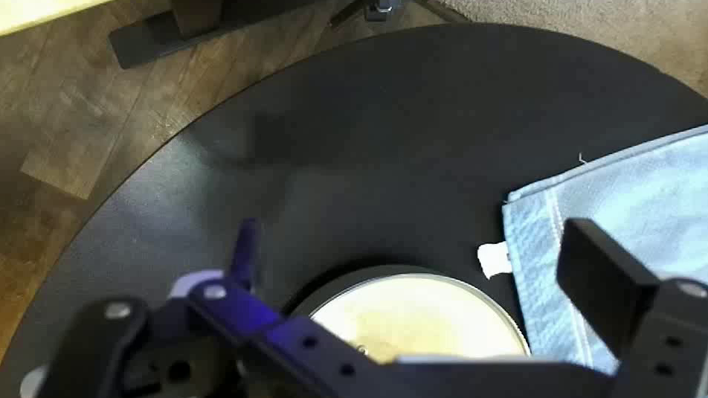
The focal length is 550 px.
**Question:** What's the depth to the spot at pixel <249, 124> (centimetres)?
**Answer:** 51.0

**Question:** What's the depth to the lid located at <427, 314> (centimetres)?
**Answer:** 57.0

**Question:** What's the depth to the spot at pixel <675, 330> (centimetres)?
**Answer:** 10.2

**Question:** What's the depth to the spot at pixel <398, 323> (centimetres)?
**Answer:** 56.3

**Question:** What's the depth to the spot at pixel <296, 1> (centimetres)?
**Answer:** 125.8

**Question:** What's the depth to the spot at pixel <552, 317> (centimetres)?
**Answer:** 60.5

